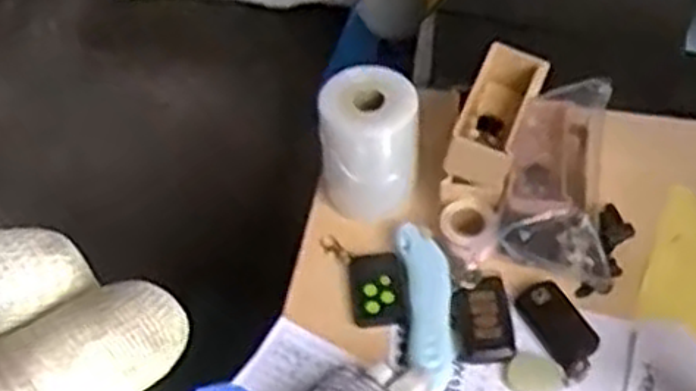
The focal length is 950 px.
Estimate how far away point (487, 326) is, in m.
0.706
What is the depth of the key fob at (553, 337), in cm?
71.3
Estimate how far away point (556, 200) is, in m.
0.735
